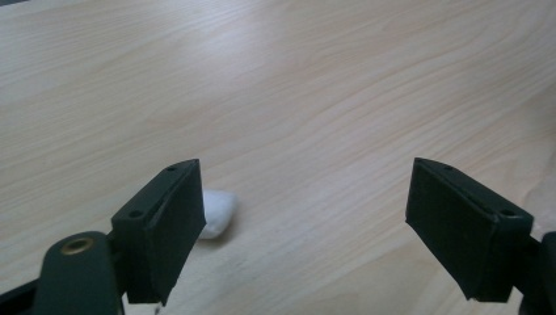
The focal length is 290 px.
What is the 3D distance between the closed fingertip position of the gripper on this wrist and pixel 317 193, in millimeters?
76

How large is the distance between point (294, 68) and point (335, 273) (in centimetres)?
16.2

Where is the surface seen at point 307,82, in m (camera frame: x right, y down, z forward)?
(0.024, -0.062, 0.233)

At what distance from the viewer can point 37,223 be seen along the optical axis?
16.3 centimetres

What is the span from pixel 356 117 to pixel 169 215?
17.6 cm

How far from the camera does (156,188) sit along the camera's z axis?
78 mm

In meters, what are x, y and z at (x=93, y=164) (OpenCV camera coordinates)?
(-0.119, 0.004, 0.183)

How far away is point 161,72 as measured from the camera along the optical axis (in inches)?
8.88

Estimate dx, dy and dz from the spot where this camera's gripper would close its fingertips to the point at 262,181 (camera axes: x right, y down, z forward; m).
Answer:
(-0.020, 0.008, 0.073)

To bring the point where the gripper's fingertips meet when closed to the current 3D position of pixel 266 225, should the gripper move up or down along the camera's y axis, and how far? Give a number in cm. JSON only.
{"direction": "down", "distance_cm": 3.3}

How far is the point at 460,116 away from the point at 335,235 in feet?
0.49

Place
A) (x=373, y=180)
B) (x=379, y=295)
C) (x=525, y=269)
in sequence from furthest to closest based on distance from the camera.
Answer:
(x=373, y=180)
(x=379, y=295)
(x=525, y=269)

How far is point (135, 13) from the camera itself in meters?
0.26

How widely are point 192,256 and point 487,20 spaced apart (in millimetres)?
367

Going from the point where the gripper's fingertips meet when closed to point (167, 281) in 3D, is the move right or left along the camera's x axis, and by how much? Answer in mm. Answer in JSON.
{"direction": "left", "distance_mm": 38}

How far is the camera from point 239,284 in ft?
0.51

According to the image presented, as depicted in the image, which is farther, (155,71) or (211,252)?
(155,71)

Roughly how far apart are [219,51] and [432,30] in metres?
0.21

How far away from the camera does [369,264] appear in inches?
6.55

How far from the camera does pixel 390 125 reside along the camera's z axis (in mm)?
218

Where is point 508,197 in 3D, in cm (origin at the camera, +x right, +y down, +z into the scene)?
(15.9, 2.7, 19.5)

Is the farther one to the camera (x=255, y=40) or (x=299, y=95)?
(x=255, y=40)

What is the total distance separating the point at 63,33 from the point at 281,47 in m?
0.18

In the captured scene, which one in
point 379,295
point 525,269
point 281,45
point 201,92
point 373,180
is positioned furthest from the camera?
point 281,45

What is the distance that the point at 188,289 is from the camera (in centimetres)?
15.3

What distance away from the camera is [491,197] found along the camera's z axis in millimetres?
71
